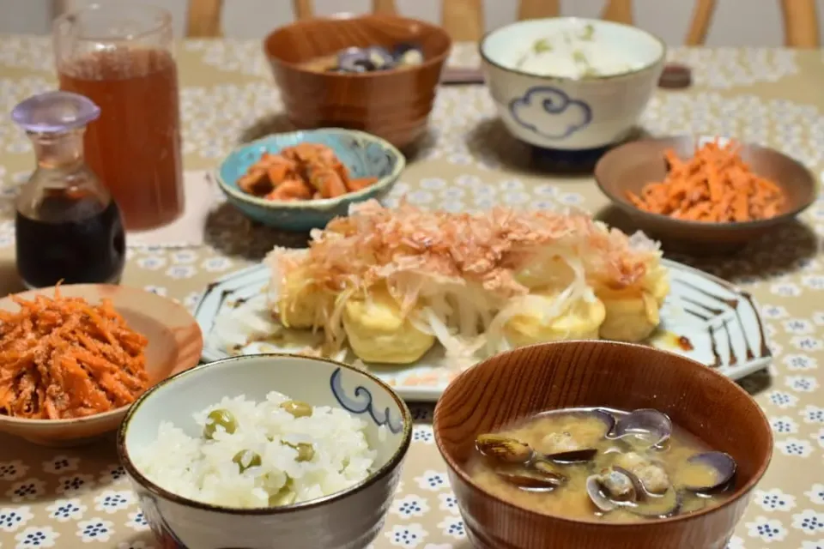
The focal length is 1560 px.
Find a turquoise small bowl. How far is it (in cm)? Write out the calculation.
Position in the image: (312, 210)
Edge pixels: (223, 191), (405, 159)
Size in pixels = √((405 − 223)² + (191 − 159)²) = 185 px
Real size ≈ 11.0 cm
Distance = focal length × real size ÷ size in pixels = 1560 × 11.0 ÷ 185 = 92.8 cm
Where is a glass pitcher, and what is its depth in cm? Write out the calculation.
Position in the image: (64, 200)
Edge pixels: (51, 92), (75, 282)
Size in pixels = √((75 − 51)² + (282 − 92)²) = 192 px
Real size ≈ 10.0 cm
Distance = focal length × real size ÷ size in pixels = 1560 × 10.0 ÷ 192 = 81.2 cm
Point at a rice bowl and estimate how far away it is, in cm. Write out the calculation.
Position in the image: (261, 455)
Edge pixels: (136, 461), (374, 451)
Size in pixels = √((374 − 136)² + (461 − 451)²) = 238 px
Real size ≈ 9.8 cm
Distance = focal length × real size ÷ size in pixels = 1560 × 9.8 ÷ 238 = 64.2 cm
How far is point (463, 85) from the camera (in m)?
1.16
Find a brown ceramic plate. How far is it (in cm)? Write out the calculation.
Position in the image: (698, 232)
Edge pixels: (596, 181), (811, 202)
Size in pixels = √((811 − 596)² + (202 − 181)²) = 216 px
Real size ≈ 12.7 cm
Distance = focal length × real size ÷ size in pixels = 1560 × 12.7 ÷ 216 = 91.7 cm
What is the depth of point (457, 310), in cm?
77.9
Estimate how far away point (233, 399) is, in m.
0.67
